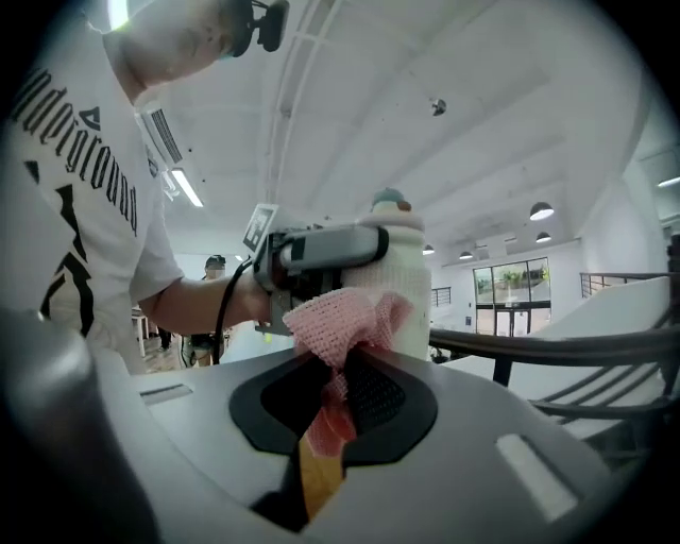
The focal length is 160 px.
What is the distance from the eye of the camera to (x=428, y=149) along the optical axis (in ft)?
8.084

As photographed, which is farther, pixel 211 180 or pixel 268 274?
pixel 211 180

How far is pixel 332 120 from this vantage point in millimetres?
1982

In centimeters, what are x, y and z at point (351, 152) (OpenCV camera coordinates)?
(19.1, -213.6, 267.6)

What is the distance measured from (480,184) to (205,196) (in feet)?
22.387

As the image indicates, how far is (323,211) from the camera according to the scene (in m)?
4.827

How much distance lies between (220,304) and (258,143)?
9.404 ft

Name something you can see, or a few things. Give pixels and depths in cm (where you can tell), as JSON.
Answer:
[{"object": "cloth", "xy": [342, 324]}, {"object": "container", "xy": [395, 282], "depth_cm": 10.7}]

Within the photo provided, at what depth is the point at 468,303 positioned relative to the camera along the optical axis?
591.0cm

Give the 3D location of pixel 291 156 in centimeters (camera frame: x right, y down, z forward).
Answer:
(-93.8, -206.0, 264.2)

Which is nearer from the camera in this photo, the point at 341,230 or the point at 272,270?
the point at 341,230

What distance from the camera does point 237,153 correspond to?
2.197m

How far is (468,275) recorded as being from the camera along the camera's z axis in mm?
6083

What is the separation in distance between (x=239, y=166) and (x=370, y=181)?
2.848 metres

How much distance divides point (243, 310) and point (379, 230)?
196mm

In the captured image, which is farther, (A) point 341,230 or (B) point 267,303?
(B) point 267,303

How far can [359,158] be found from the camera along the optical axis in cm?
284.6

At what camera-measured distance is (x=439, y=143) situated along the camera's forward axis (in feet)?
7.502
